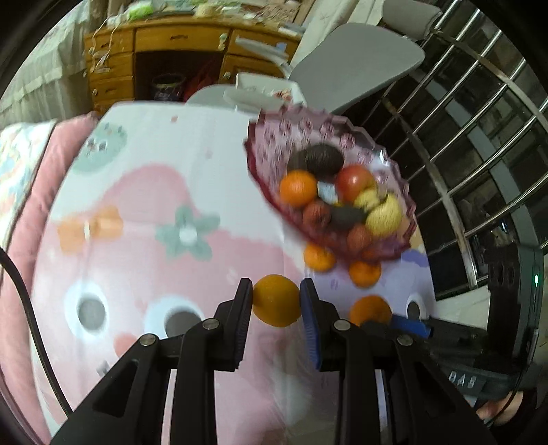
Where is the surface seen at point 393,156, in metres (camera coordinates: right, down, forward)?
(0.403, -0.253, 0.594)

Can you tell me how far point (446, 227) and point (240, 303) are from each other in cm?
55.5

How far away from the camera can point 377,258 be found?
209 mm

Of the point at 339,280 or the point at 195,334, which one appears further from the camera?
the point at 339,280

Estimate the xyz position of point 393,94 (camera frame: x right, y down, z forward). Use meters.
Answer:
(0.439, -0.504, 0.553)

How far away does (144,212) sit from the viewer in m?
0.22

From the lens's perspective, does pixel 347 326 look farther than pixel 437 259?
No

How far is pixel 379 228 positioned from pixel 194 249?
0.22 metres

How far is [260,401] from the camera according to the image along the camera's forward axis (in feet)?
0.56

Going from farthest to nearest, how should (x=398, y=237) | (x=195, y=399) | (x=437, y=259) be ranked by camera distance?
(x=437, y=259) → (x=398, y=237) → (x=195, y=399)

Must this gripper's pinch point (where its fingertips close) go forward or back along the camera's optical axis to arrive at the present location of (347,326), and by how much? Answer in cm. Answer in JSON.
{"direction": "back", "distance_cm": 5.2}

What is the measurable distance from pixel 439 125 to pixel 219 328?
0.69 meters

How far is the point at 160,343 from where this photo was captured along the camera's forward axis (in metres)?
0.07

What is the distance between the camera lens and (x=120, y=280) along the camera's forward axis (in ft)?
0.59

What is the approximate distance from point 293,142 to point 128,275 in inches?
11.65

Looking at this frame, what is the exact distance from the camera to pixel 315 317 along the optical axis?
0.09 meters

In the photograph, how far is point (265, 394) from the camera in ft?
0.58

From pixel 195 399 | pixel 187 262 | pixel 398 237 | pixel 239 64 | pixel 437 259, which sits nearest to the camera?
pixel 195 399

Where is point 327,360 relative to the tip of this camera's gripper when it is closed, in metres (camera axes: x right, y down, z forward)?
(0.021, 0.013, -0.064)

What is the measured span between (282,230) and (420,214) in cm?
46.6

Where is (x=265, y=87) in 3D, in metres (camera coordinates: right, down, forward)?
(-0.029, -0.584, 0.705)

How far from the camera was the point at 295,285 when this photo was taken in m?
0.13

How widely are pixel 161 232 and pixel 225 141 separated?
0.18 m

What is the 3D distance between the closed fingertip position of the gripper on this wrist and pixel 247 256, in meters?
0.12

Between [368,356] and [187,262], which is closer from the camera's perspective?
[368,356]

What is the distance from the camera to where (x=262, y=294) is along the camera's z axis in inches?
4.98

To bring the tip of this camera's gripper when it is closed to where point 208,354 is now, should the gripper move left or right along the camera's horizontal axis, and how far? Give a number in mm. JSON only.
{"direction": "left", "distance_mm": 24}
